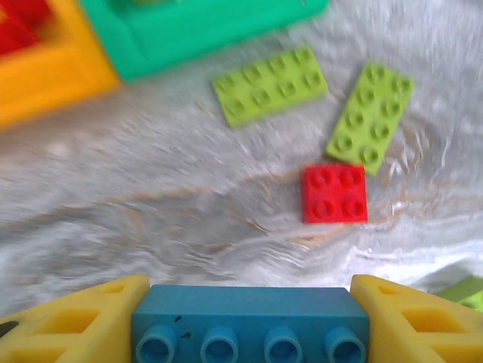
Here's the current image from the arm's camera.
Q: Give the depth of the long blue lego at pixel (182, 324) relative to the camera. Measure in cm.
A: The depth is 7 centimetres.
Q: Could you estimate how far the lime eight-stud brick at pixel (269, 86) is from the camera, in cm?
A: It's about 18 centimetres away.
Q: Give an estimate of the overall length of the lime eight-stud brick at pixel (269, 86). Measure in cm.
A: Around 6 centimetres long.
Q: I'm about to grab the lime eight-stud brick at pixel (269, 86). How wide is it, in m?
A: 0.03 metres
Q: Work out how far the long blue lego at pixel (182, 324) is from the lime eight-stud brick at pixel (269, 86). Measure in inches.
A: It comes to 6 inches.
